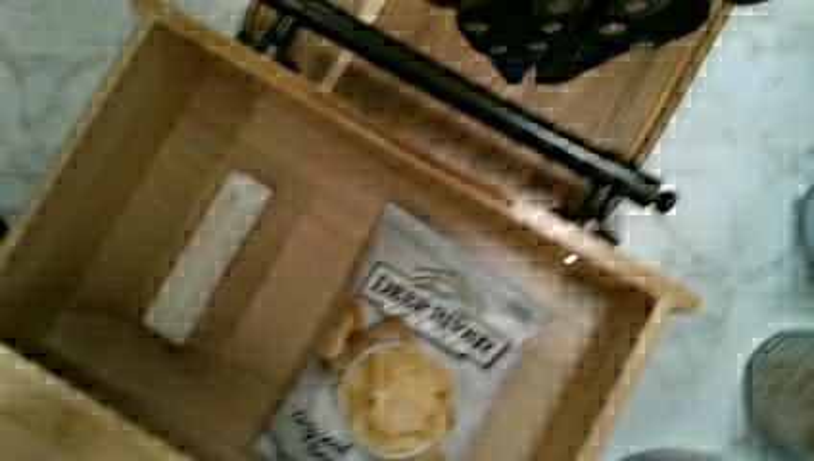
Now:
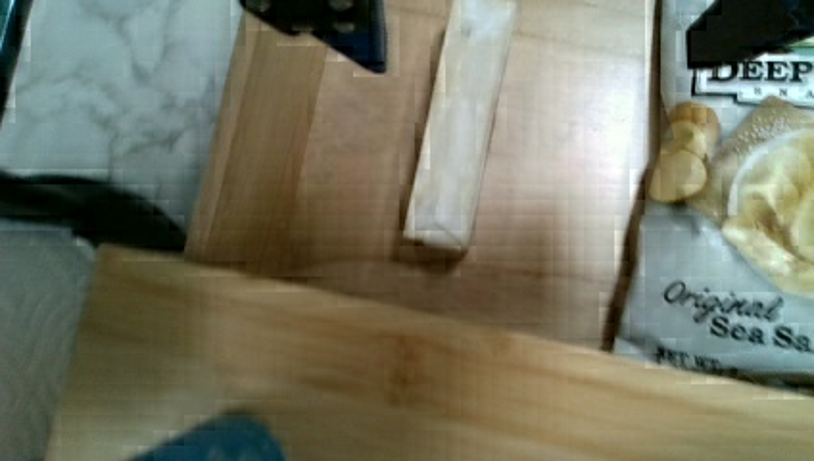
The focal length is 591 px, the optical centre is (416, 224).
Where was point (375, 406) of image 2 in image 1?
[39, 445]
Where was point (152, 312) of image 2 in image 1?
out of view
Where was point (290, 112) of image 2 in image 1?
[95, 211]
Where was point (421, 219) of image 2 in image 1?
[157, 316]
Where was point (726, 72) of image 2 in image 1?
[384, 286]
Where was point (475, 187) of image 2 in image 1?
[199, 306]
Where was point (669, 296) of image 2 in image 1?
[293, 418]
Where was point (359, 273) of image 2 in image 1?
[118, 330]
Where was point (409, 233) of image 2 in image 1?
[147, 322]
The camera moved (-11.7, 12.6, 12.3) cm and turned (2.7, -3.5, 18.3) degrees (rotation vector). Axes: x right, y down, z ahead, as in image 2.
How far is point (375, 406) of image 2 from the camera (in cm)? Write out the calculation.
Same point in image 1: (39, 445)
Lens distortion: small
Corrected for the turn = (39, 445) rotated by (-2.7, 3.5, -18.3) degrees = (170, 571)
Disparity in x = 170 - 375 = -205 px
Pixels from centre = 170 - 416 = -246 px
Depth = (focal length × move right - pixels from centre × move ahead) / disparity = (591 × (-11.7) - (-246) × 12.3) / (-205) = (-6914.7 - (-3025.8)) / (-205) = -3888.9 / (-205) = 19.0 cm
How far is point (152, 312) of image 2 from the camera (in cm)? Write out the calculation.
Same point in image 1: out of view, so can't triangulate
Estimated depth ≈ 20.8 cm
